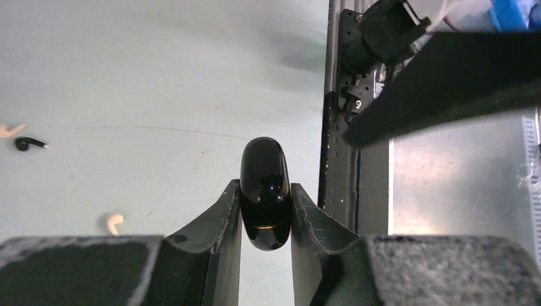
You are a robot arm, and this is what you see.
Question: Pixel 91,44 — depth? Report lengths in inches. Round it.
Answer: 15 inches.

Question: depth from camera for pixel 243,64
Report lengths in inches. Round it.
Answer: 17 inches.

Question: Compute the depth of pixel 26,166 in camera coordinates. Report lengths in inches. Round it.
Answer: 13 inches.

